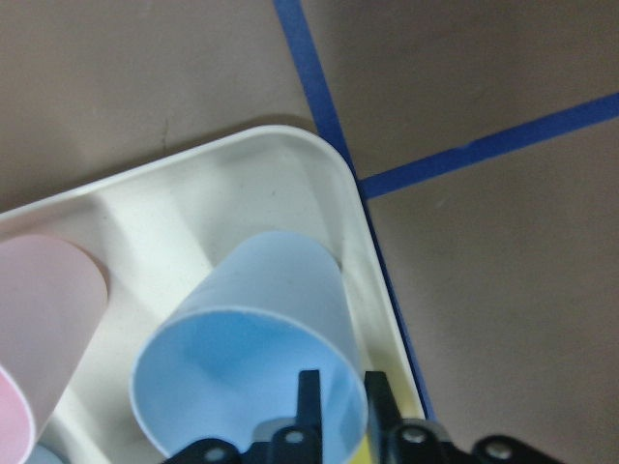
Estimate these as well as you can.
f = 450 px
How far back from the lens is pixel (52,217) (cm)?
Approx. 21.1 cm.
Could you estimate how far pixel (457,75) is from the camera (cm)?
Approx. 18.5 cm.
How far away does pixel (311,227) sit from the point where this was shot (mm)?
Approx. 209 mm.
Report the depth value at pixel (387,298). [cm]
Approx. 21.7 cm.
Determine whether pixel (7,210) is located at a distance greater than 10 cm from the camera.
Yes.
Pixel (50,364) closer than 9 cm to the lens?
No.
